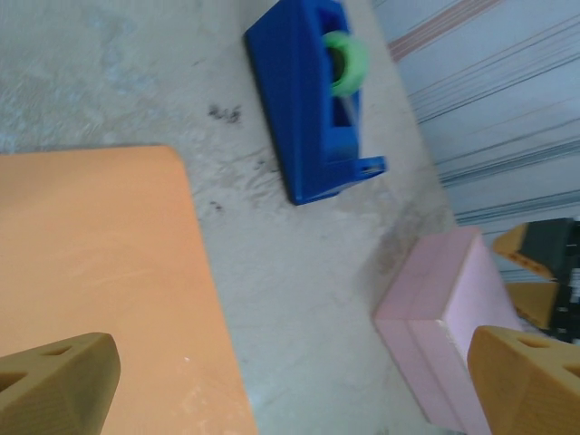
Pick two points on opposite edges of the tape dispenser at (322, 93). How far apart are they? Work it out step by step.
True span: about 8.1 cm
Endpoints: (264, 110), (362, 82)
Span in pixels = sqrt((362 - 264)^2 + (110 - 82)^2) = 102 px
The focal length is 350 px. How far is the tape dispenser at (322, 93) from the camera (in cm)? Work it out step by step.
Depth = focal length * true span / span in pixels = 350 * 8.1 / 102 = 27.8 cm
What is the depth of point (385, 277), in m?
0.369
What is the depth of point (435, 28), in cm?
49.7
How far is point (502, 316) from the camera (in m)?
0.376
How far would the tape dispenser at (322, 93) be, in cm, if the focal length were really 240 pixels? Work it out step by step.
Depth = focal length * true span / span in pixels = 240 * 8.1 / 102 = 19.1 cm
